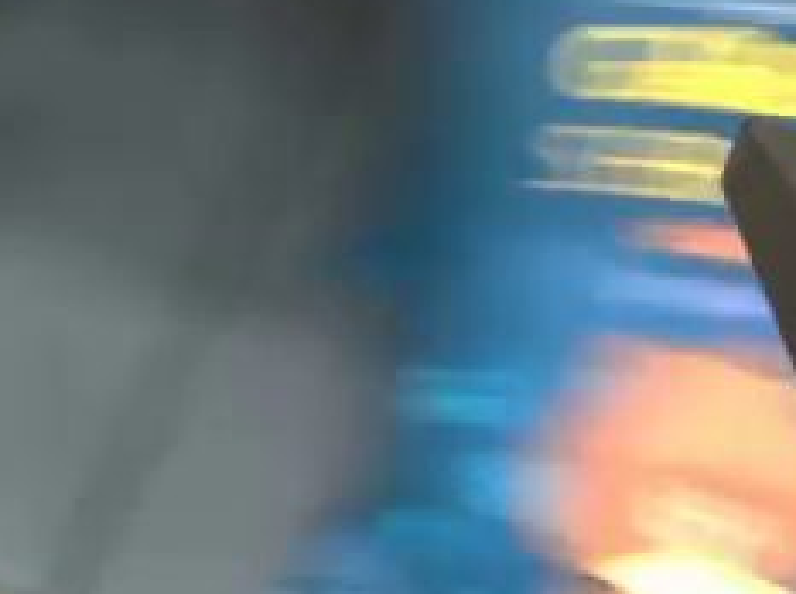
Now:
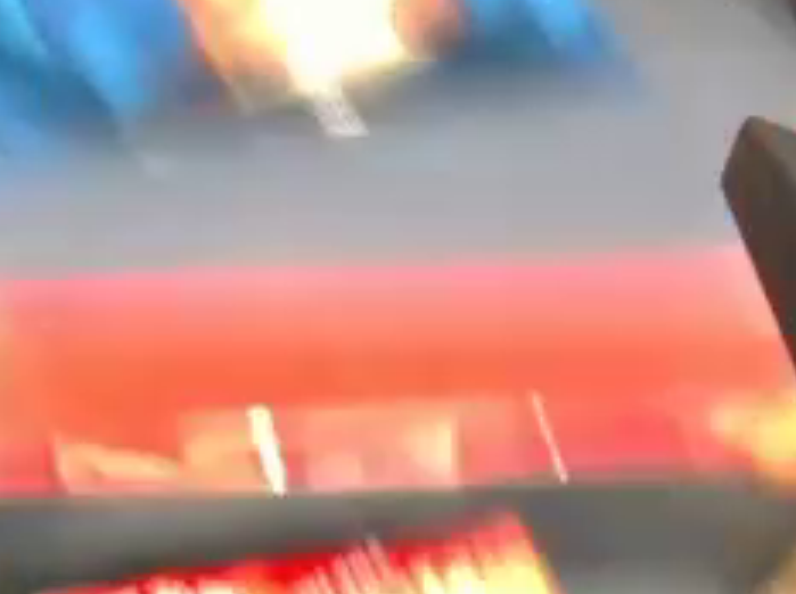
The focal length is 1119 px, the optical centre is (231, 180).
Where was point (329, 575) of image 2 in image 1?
out of view
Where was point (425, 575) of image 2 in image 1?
out of view
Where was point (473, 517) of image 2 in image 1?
out of view
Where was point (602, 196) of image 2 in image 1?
out of view
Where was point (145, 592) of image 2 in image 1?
out of view
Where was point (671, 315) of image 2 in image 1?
out of view
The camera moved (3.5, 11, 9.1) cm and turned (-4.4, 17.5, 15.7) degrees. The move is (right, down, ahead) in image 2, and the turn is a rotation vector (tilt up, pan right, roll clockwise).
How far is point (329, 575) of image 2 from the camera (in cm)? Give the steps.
In image 1: out of view, so can't triangulate
Depth by eye ≈ 54.2 cm
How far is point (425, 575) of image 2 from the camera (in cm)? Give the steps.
In image 1: out of view, so can't triangulate
Depth by eye ≈ 54.1 cm
